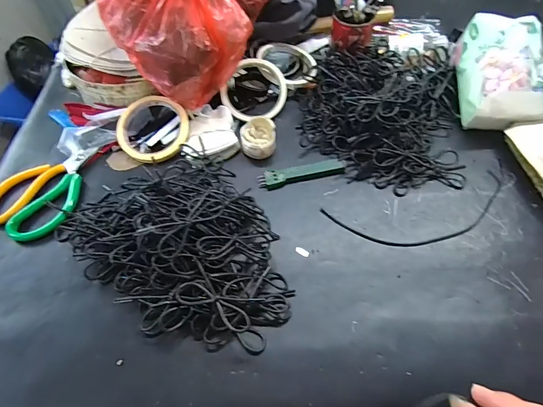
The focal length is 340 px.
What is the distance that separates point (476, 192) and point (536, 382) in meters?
0.204

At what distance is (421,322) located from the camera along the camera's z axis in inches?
12.56

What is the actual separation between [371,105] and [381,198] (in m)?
0.116

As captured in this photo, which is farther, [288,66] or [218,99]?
[288,66]

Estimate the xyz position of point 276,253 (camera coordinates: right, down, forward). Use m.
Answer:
(0.005, 0.054, 0.368)

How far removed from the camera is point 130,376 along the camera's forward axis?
1.000 feet

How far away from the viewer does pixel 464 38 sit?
18.98 inches

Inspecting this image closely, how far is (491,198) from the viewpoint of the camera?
0.399 m

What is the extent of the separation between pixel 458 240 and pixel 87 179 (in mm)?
449

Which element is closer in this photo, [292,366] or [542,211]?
[292,366]

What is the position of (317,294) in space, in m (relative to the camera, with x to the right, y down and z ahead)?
(0.046, 0.092, 0.342)

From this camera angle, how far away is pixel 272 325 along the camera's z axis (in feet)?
1.074

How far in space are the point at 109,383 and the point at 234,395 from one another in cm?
11.3

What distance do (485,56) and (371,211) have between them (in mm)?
258

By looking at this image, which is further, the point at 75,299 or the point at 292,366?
the point at 75,299

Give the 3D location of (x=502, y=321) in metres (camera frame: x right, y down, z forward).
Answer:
(0.212, 0.109, 0.314)

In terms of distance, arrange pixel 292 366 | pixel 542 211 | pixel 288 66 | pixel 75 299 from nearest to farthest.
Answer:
1. pixel 292 366
2. pixel 75 299
3. pixel 542 211
4. pixel 288 66

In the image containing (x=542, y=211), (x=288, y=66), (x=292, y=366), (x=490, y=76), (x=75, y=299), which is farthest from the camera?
(x=288, y=66)

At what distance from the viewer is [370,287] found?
0.342 m

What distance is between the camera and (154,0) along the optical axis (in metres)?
0.406

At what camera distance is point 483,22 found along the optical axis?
18.02 inches

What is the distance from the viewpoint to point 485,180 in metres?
0.415
